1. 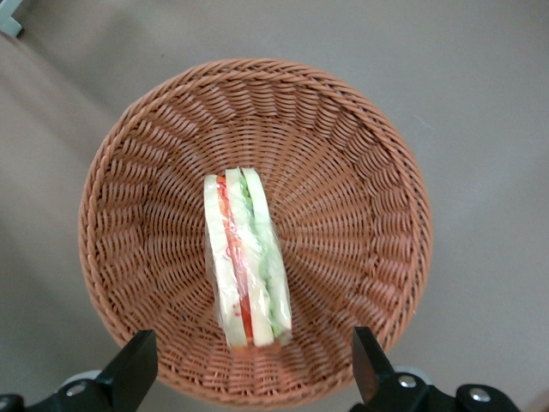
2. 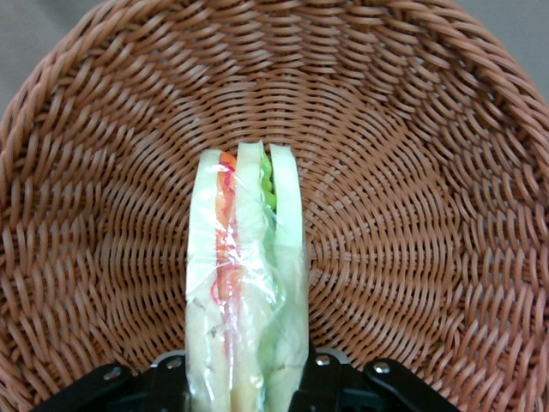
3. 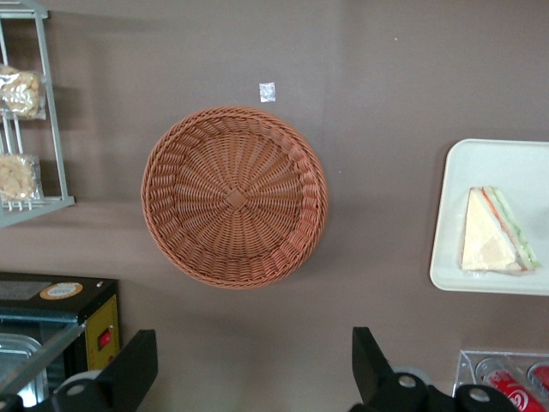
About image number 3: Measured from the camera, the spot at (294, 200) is 56.0 cm away.
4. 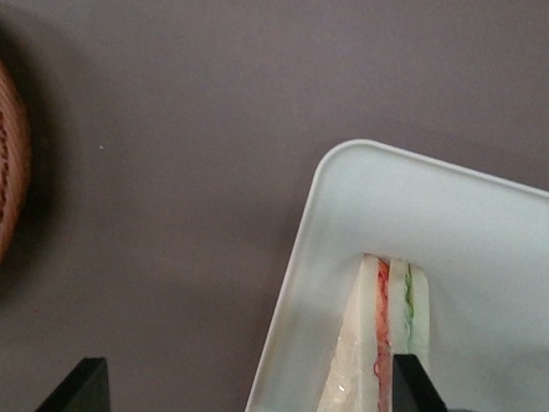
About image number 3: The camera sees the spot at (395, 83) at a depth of 53.0 cm.
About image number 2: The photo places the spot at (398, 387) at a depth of 9.7 cm.
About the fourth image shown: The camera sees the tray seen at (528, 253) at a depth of 33.3 cm.
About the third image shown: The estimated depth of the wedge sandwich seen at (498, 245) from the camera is 51.9 cm.
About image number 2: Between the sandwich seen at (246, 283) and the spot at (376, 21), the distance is 13.8 cm.
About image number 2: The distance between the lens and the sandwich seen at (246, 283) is 13.0 cm.
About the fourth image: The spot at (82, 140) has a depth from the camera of 38.6 cm.
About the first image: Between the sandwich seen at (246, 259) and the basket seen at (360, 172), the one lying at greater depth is the basket.
